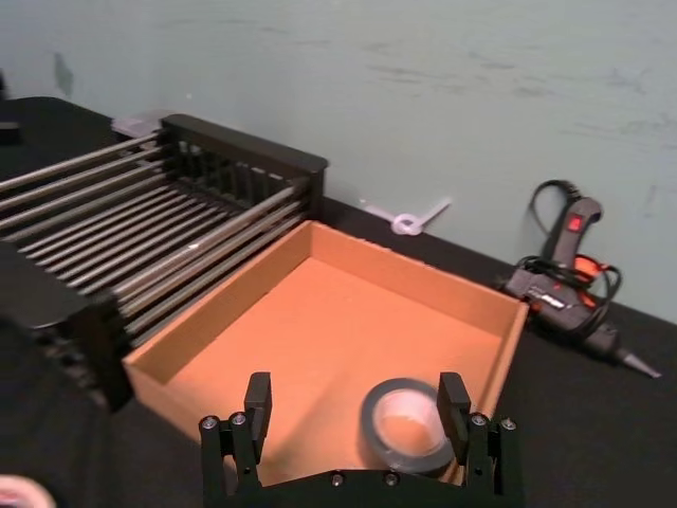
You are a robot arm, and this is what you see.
depth to point (308,365): 304 mm.
the brown box seen at (318,350) ↔ point (523,333) distance: 172 mm.
Euclidean point (308,365)–point (468,277): 185 mm.
the brown box seen at (318,350) distance from lens: 315 mm.
